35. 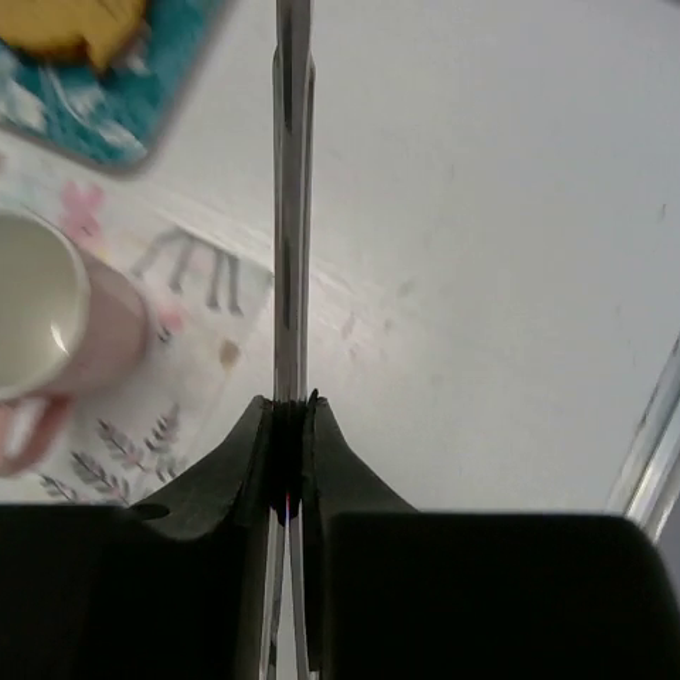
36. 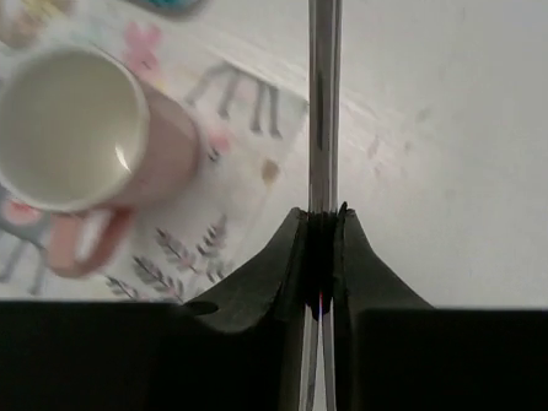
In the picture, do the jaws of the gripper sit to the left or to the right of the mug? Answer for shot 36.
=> right
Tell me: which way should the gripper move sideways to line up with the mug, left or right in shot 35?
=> left
